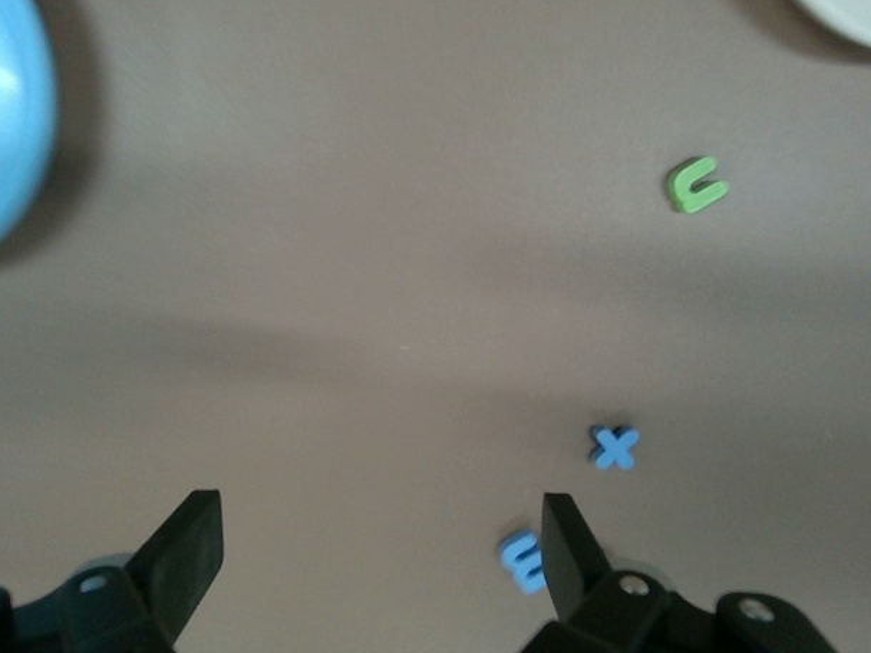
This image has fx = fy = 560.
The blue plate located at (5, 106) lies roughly 27.9 centimetres from the fingertips.
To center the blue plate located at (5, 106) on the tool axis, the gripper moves 19.5 centimetres left and 15.6 centimetres up.
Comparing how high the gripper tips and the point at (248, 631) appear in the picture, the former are higher.
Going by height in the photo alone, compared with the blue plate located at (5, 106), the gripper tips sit lower.
